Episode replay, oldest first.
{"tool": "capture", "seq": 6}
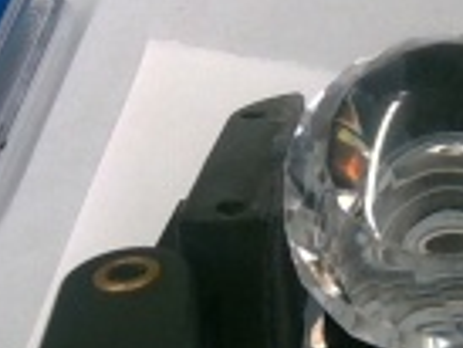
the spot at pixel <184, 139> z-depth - 15.2 cm.
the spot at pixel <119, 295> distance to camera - 7.7 cm.
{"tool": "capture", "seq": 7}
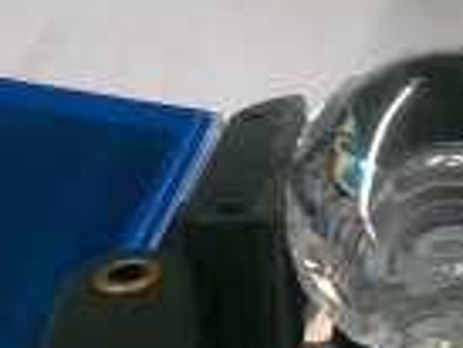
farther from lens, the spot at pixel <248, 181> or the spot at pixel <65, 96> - The spot at pixel <65, 96>.
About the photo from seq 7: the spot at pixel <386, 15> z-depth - 24.6 cm.
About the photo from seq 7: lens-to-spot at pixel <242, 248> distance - 8.2 cm.
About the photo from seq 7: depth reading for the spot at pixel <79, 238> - 20.6 cm.
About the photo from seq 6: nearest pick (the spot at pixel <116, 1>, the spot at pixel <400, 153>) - The spot at pixel <400, 153>.
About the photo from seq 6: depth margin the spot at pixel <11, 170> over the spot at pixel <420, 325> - 7.4 cm.
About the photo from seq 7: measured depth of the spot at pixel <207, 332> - 7.9 cm.
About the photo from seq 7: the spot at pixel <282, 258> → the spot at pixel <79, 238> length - 12.8 cm.
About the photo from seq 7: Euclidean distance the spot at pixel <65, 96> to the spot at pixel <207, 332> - 17.0 cm.
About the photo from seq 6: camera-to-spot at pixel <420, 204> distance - 9.8 cm.
